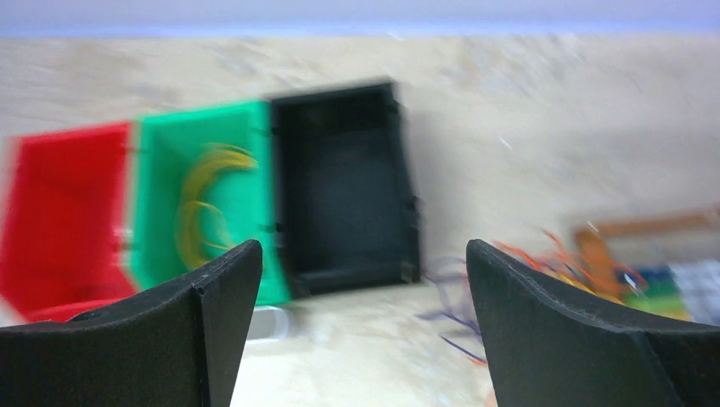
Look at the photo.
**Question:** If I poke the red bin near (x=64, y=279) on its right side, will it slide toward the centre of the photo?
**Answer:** no

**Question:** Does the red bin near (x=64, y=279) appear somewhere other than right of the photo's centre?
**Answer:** yes

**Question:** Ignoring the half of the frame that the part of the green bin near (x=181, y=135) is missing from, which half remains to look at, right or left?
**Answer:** left

